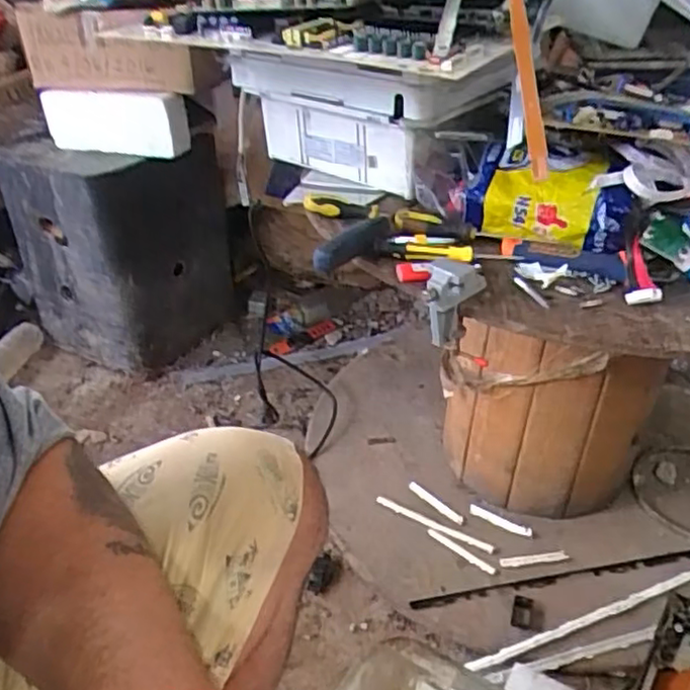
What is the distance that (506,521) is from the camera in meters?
1.006

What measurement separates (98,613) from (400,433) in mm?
853

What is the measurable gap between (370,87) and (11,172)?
2.491ft

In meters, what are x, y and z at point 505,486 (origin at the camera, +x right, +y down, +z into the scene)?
(0.236, 0.208, 1.000)

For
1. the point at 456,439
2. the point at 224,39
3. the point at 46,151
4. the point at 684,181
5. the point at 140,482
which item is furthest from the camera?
the point at 46,151

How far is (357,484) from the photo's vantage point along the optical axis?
1.066m

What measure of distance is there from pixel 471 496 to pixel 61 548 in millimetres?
788

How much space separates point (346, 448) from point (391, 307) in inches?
18.84

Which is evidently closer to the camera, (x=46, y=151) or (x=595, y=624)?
(x=595, y=624)

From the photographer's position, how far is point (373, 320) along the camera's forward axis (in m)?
1.497

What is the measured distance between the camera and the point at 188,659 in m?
0.302

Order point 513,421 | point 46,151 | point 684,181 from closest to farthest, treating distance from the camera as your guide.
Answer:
point 684,181 < point 513,421 < point 46,151

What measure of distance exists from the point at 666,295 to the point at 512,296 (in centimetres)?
14.0

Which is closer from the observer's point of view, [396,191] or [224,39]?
[224,39]

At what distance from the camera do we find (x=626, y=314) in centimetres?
60.3

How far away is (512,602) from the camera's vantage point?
894 mm

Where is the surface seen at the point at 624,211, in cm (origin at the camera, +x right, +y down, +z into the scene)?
(26.5, -12.6, 64.5)

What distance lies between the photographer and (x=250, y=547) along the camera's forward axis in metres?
0.422

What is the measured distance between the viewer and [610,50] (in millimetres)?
1187

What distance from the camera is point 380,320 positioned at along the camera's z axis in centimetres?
150.1

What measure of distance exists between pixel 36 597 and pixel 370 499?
2.417 ft

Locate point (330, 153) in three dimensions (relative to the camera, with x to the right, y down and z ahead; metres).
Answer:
(-0.018, -0.234, 0.832)

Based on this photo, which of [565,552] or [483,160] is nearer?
[483,160]
